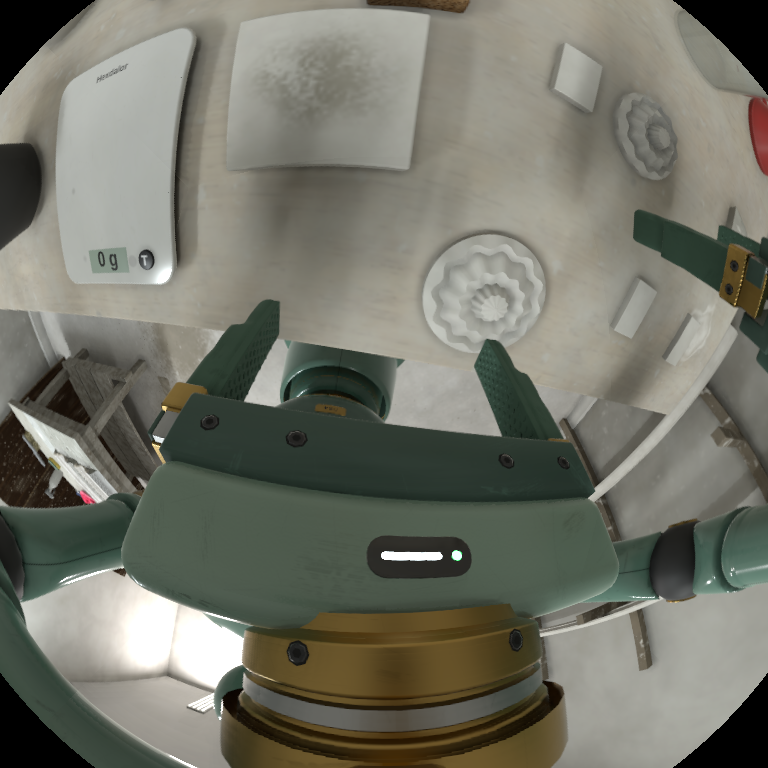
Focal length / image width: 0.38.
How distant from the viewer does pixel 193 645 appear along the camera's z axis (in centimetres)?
260.6

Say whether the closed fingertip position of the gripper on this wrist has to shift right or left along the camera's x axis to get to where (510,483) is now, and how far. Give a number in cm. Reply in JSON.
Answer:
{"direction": "right", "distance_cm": 3.0}

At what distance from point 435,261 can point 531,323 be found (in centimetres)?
9.9

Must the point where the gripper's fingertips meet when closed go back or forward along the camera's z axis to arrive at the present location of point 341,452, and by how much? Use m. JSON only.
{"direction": "back", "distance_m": 0.091}

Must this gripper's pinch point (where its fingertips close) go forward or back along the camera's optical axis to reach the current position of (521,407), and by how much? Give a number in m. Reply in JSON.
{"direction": "back", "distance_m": 0.040}

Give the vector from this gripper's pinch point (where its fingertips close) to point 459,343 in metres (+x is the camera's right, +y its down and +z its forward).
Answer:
(0.063, -0.007, 0.082)

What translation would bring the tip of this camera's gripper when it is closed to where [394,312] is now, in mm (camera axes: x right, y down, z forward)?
(9, -31, 77)

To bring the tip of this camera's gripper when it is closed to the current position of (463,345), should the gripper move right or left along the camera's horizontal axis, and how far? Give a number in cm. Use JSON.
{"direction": "right", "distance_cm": 6.7}

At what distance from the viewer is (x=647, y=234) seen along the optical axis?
99 mm

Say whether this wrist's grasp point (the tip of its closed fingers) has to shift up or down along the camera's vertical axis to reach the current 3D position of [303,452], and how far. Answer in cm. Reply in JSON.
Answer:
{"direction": "down", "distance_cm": 4.1}

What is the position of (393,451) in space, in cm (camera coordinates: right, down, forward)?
(0.2, 1.5, 6.2)

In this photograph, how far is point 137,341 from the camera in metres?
1.22

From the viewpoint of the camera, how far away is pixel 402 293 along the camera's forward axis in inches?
8.53

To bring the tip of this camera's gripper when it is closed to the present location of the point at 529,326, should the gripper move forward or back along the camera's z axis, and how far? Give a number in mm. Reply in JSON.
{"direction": "forward", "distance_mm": 72}

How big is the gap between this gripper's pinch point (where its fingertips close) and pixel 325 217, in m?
0.10

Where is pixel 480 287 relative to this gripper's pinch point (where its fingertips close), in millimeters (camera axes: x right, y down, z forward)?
(71, -45, 47)

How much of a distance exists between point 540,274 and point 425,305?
9.6 centimetres

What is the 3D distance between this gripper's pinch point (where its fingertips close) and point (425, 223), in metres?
0.10

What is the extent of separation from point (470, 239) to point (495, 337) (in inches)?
3.28

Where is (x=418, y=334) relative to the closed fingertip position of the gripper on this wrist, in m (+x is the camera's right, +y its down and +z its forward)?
(0.029, -0.015, 0.090)
